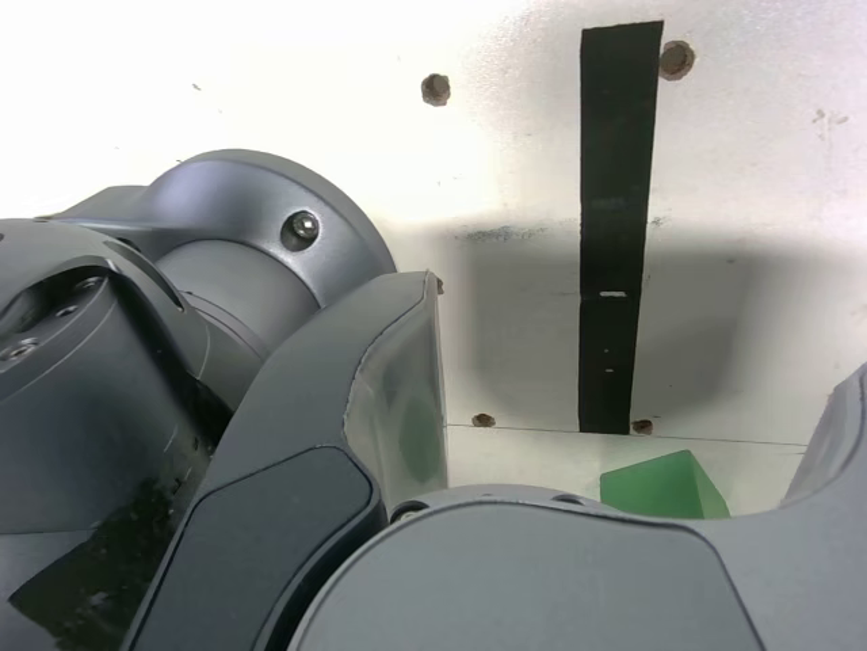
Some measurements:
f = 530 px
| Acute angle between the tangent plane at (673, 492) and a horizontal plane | 66° |
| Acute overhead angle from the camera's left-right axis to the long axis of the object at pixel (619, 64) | 81° |
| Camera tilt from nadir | 38° |
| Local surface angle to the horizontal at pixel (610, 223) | 0° |
